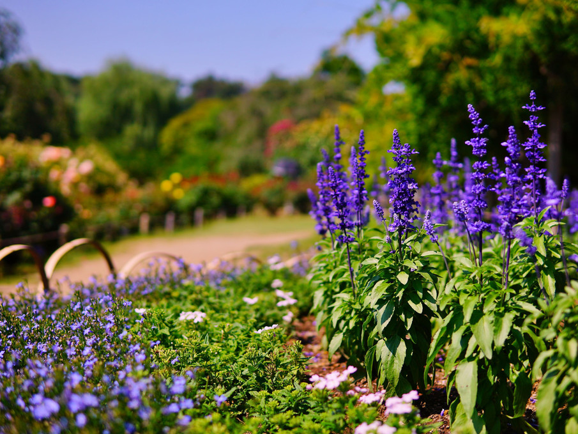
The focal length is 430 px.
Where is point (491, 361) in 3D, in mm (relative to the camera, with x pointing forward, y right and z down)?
(2344, 1108, 790)

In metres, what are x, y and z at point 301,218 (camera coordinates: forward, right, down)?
(20.99, 0.63, 0.09)

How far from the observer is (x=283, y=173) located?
97.6 feet

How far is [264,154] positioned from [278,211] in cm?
932

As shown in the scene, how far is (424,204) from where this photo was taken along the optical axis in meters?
4.88

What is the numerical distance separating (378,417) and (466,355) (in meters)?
0.86

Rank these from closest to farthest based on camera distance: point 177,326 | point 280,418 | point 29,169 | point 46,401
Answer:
point 46,401 → point 280,418 → point 177,326 → point 29,169

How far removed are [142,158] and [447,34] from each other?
24.2 meters

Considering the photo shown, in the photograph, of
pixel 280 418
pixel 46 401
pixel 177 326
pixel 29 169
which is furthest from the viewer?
pixel 29 169

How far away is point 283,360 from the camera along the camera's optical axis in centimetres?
303

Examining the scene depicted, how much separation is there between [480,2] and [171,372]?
22.9 ft

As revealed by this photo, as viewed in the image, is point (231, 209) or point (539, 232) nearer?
point (539, 232)

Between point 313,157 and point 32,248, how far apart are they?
12.0 meters

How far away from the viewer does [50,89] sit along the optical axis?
61.5 feet

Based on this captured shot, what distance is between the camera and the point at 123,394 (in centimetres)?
206

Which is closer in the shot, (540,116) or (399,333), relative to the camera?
(399,333)

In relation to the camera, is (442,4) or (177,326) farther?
(442,4)

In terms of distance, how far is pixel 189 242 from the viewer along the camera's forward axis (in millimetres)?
13789

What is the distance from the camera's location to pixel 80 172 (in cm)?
1422

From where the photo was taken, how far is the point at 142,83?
34.5 metres

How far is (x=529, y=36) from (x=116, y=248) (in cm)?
1136

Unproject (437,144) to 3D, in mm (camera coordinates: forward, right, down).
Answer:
(6675, 2306, -1123)

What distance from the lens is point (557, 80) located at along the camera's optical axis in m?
5.82
